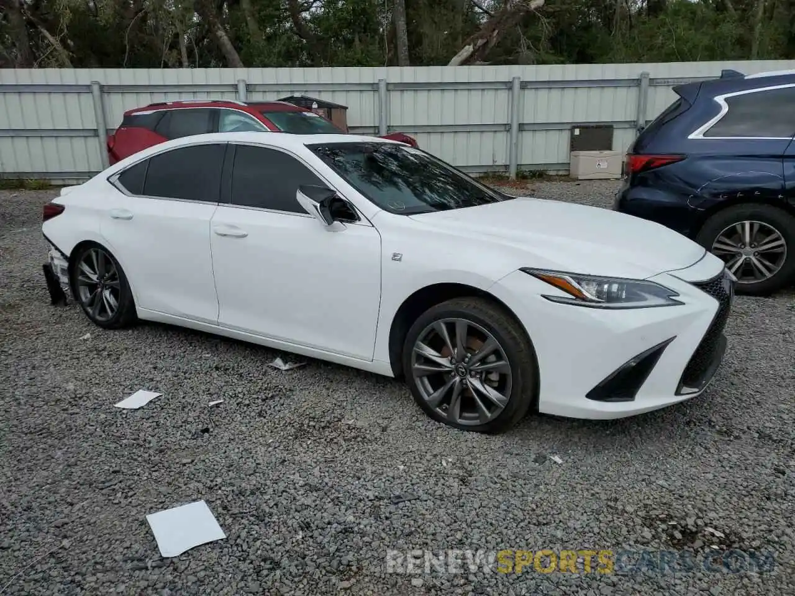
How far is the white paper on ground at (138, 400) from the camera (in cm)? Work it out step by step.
Edge pixels: (114, 406), (161, 394)
Physical span ≈ 28.8 cm
Span in pixels = sqrt((161 - 114)^2 + (406 - 394)^2) = 49 px
Focal length ≈ 660 px
Distance from the camera = focal length * physical span / span in pixels = 660 * 28.8 / 49 = 387.9 cm
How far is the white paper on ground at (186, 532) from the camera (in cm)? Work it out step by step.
Edge pixels: (155, 540), (215, 517)
Physical span ≈ 26.1 cm
Span in pixels = sqrt((215 - 155)^2 + (540 - 517)^2) = 64 px
Distance from the camera = focal length * physical span / span in pixels = 660 * 26.1 / 64 = 269.2 cm
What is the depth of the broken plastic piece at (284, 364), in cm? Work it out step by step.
Edge pixels: (268, 364), (305, 363)
Physical span ≈ 25.2 cm
Span in pixels = sqrt((305 - 268)^2 + (364 - 363)^2) = 37 px
Distance from the camera = focal length * physical span / span in pixels = 660 * 25.2 / 37 = 449.5 cm
